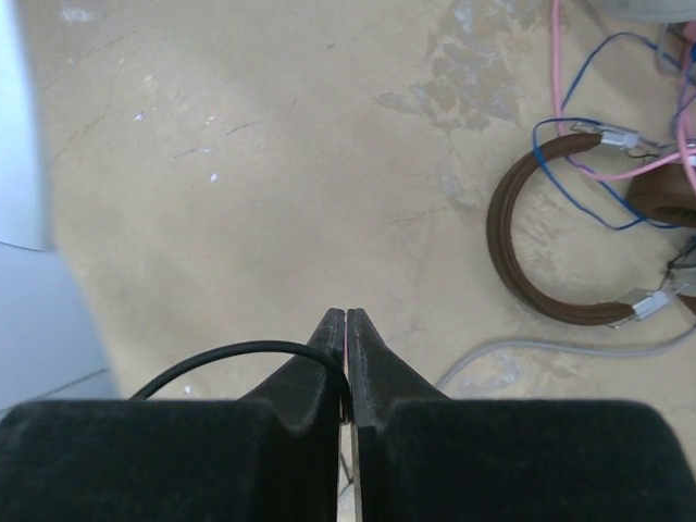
Work out how far the spot at (187, 314) is from the camera's viewpoint.
From the lens, the spot at (187, 314) is about 14.4 in away.
Looking at this photo, what's the depth of the spot at (37, 338)?
Measured from the camera, the spot at (37, 338) is 3.7 in away.
How far from the camera would you say the spot at (228, 209) is?
The spot at (228, 209) sits 14.4 in from the camera.
At what distance from the camera does the spot at (276, 134) appear?
The camera sees the spot at (276, 134) at a depth of 14.5 in.
Not the pixel distance, the real one: how far is the spot at (228, 209) from the spot at (84, 127)?
The distance of the spot at (228, 209) from the spot at (84, 127) is about 4.8 in.
